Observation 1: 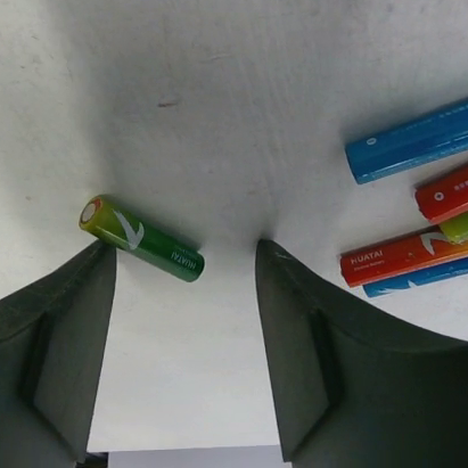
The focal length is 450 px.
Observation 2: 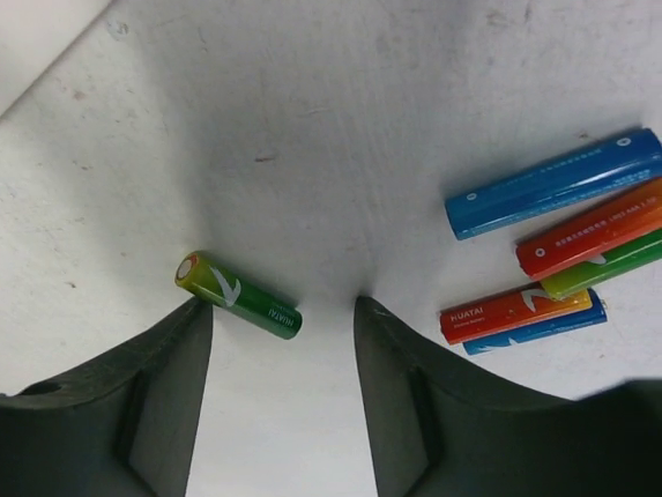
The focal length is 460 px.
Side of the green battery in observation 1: left.
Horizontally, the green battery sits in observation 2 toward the left.
